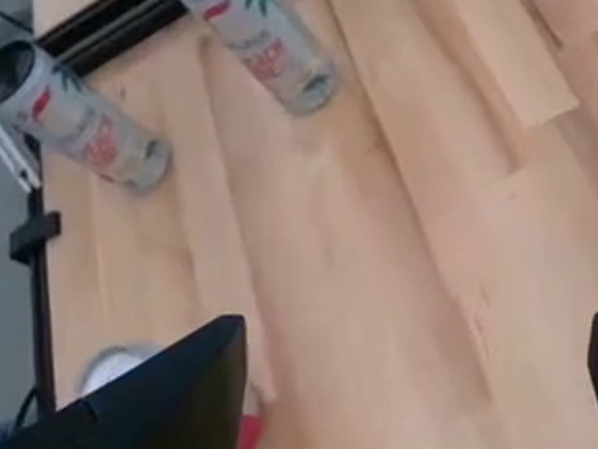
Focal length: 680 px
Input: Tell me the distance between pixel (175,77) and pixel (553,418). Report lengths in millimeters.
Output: Somewhere around 462 mm.
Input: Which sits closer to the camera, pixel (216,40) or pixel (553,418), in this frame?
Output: Pixel (553,418) is closer to the camera.
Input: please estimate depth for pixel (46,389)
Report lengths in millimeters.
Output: Somewhere near 575 mm.
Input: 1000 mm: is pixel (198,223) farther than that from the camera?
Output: No.
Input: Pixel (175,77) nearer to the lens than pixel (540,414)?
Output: No.
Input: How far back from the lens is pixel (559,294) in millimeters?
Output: The depth is 406 mm.
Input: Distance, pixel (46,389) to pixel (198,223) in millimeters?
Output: They're about 186 mm apart.
